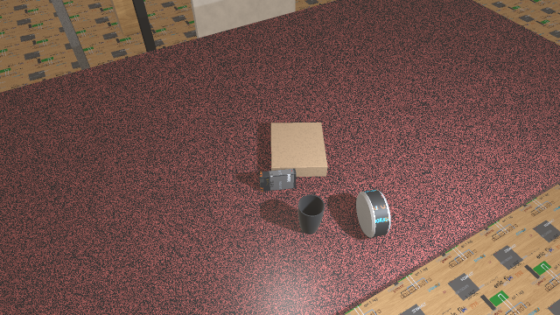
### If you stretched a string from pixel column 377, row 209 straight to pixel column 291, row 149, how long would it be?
9.6 in

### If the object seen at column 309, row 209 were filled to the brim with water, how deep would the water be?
2.5 in

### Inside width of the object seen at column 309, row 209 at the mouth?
1.8 in

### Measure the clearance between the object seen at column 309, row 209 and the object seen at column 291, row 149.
4.0 in

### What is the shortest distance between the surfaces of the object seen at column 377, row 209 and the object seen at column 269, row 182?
5.0 in

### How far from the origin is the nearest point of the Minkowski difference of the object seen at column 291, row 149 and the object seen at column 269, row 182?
0.6 in

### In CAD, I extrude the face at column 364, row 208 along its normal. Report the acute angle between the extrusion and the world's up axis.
89°

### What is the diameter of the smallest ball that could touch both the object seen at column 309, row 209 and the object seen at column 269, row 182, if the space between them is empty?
2.9 in

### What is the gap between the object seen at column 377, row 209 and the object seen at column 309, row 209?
2.8 in

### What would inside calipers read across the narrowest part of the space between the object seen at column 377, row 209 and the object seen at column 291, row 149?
3.9 in

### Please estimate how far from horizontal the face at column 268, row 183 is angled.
90°

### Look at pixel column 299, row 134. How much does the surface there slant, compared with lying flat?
0°

